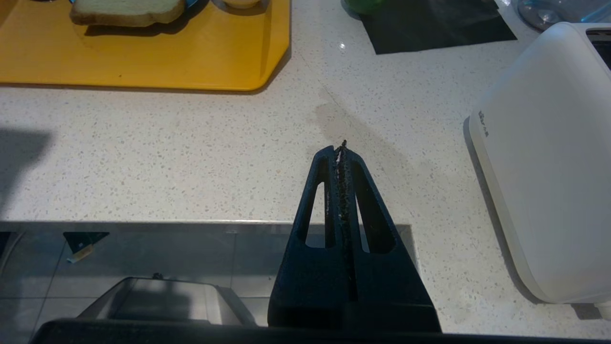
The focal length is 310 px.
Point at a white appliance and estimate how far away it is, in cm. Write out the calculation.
Pixel: (540, 121)
Opposite edges: (540, 36), (540, 298)
Apparent size = 298 - 36 = 262 px
Actual size ≈ 24.2 cm
Distance from the camera = focal length × actual size / apparent size = 310 × 24.2 / 262 = 28.6 cm
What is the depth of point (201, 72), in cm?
41.3
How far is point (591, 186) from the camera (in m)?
0.23
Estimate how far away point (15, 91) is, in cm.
37.7
